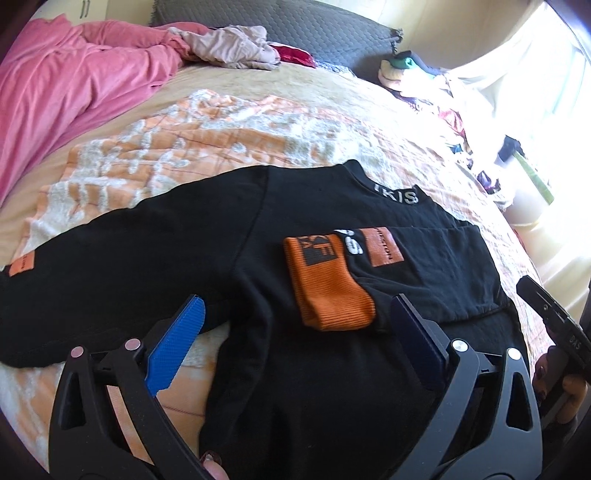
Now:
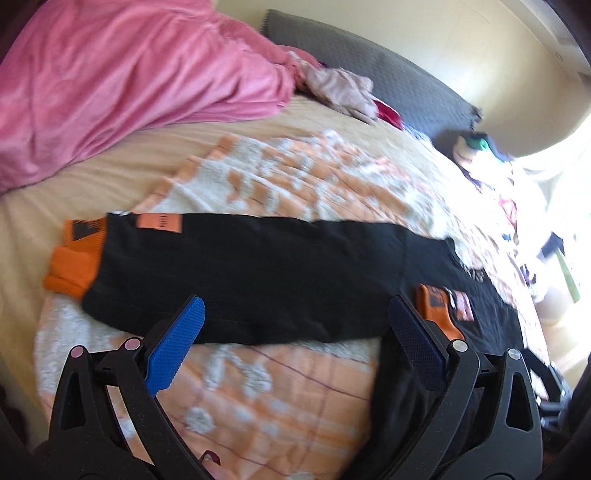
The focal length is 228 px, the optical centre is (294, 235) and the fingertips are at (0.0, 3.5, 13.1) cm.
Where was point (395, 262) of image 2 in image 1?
[244, 218]
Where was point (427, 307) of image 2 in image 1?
[300, 268]
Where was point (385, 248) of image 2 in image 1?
[228, 204]
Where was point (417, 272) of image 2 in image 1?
[286, 221]
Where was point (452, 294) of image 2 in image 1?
[354, 235]
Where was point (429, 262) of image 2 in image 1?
[311, 202]
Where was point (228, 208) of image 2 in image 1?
[70, 224]
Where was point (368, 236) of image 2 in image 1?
[200, 196]
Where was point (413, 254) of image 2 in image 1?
[280, 198]
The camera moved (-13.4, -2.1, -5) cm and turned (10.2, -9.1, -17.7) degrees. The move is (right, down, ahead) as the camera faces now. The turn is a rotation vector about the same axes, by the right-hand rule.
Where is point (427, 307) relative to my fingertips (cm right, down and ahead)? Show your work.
Same point in image 1: (300, 268)
Lens distortion: too large to triangulate
Depth by eye ≈ 22.0 cm
Right of the camera ≈ 15.2 cm
Down from the camera ≈ 8.3 cm
Offset = (right, down, depth) - fingertips = (15.2, 8.3, 22.0) - (0.0, 3.5, 13.1) = (15.2, 4.8, 8.9) cm
Between the fingers? no
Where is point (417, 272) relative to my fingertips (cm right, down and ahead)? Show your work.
Same point in image 1: (286, 221)
Lens distortion: too large to triangulate
Depth by eye ≈ 25.9 cm
Right of the camera ≈ 15.7 cm
Down from the camera ≈ 4.7 cm
Offset = (right, down, depth) - fingertips = (15.7, 4.7, 25.9) - (0.0, 3.5, 13.1) = (15.7, 1.2, 12.8) cm
Between the fingers? no
